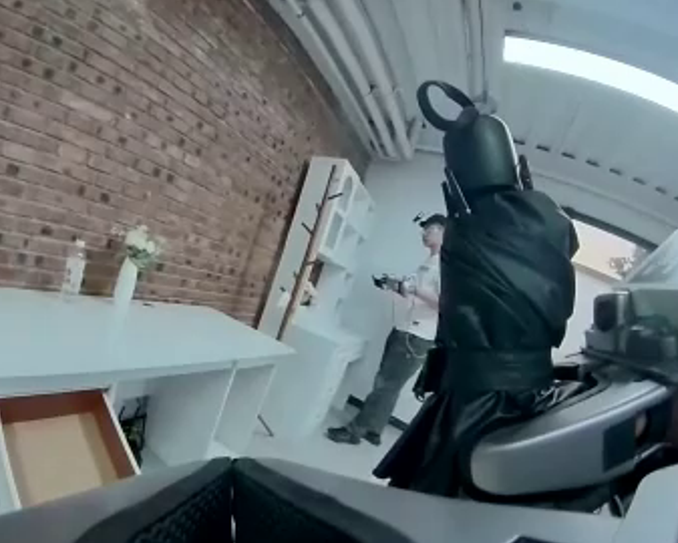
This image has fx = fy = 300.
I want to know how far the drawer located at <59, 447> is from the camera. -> Roughly 43.2cm from the viewpoint.
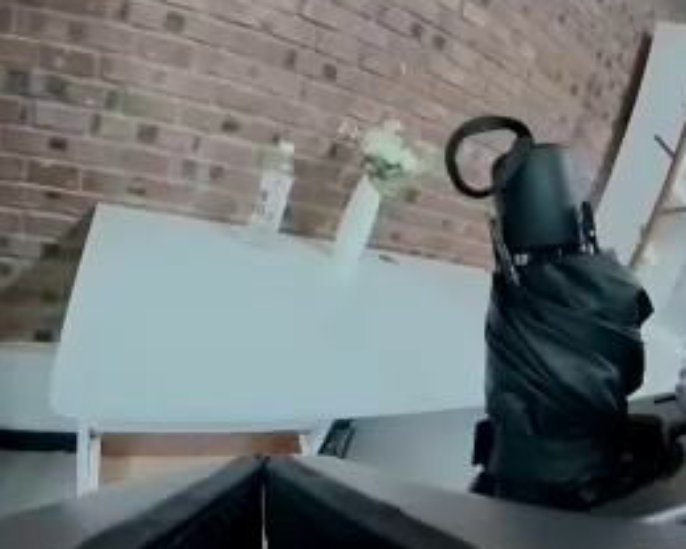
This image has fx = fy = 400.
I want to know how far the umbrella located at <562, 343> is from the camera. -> Roughly 15.8cm from the viewpoint.
